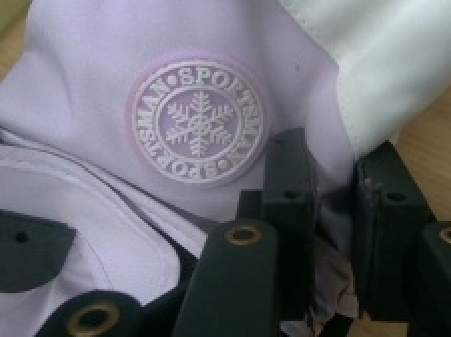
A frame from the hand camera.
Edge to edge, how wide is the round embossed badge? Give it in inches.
About 1.0 in.
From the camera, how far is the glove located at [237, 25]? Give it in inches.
It's 3.1 in away.
